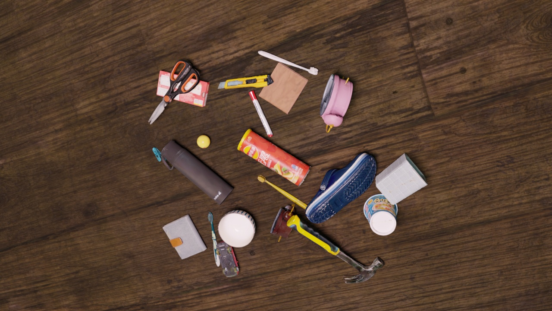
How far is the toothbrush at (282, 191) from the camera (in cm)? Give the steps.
Opposite edges: (257, 176), (306, 207)
Physical span across the line of sight: about 17.8 cm
Span in pixels = sqrt((306 - 257)^2 + (207 - 176)^2) = 58 px
Focal length: about 400 px
Distance = focal length * physical span / span in pixels = 400 * 17.8 / 58 = 122.8 cm
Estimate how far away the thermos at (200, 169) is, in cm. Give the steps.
Opposite edges: (163, 148), (226, 197)
Physical span across the line of sight: about 24.9 cm
Span in pixels = sqrt((226 - 163)^2 + (197 - 148)^2) = 80 px
Distance = focal length * physical span / span in pixels = 400 * 24.9 / 80 = 124.5 cm
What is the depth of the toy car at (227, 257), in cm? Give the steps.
Opposite edges: (223, 241), (231, 277)
Physical span across the line of sight: about 11.8 cm
Span in pixels = sqrt((231 - 223)^2 + (277 - 241)^2) = 37 px
Distance = focal length * physical span / span in pixels = 400 * 11.8 / 37 = 127.6 cm
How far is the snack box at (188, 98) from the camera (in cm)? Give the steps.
Opposite edges: (157, 82), (207, 95)
Physical span across the line of sight: about 15.4 cm
Span in pixels = sqrt((207 - 157)^2 + (95 - 82)^2) = 52 px
Distance = focal length * physical span / span in pixels = 400 * 15.4 / 52 = 118.5 cm
